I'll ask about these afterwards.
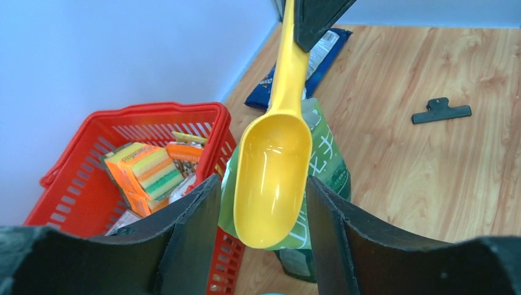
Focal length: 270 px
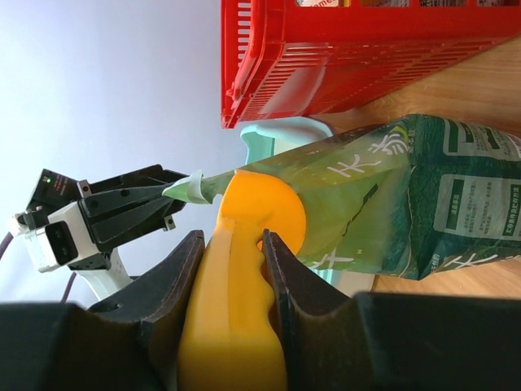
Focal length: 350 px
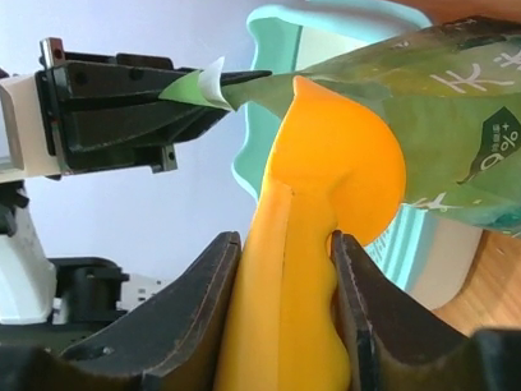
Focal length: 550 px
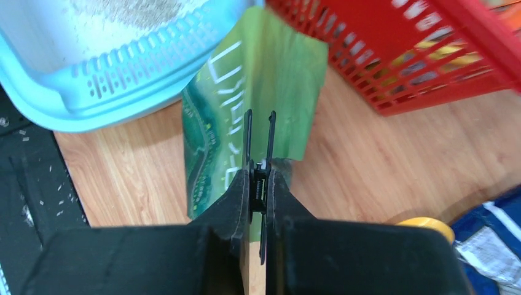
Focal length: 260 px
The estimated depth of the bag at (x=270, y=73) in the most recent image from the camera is 8.9 inches.
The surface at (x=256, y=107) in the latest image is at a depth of 8.3 inches.
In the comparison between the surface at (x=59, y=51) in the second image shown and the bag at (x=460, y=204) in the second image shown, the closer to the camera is the bag at (x=460, y=204) in the second image shown.
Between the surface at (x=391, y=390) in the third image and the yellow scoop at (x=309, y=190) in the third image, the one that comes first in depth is the surface at (x=391, y=390) in the third image.
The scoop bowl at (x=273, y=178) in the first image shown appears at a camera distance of 9.0 inches.
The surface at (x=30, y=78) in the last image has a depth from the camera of 11.1 inches.
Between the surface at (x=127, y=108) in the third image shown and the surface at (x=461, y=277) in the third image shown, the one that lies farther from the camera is the surface at (x=461, y=277) in the third image shown.
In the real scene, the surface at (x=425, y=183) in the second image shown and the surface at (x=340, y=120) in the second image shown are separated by 20.5 inches, point to point.
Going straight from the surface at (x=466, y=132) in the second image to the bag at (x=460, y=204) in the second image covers 2.0 inches.
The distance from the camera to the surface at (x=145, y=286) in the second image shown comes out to 3.2 inches.
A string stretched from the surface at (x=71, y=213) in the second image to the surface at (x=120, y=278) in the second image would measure 9.8 inches.
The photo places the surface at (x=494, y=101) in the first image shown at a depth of 19.7 inches.
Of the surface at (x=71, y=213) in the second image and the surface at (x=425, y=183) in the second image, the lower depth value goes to the surface at (x=425, y=183) in the second image.
